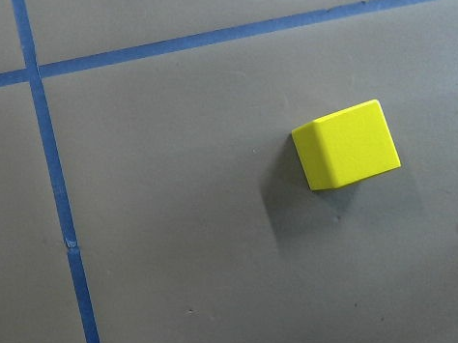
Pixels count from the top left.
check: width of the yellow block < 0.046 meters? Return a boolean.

false

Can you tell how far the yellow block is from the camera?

0.302 meters

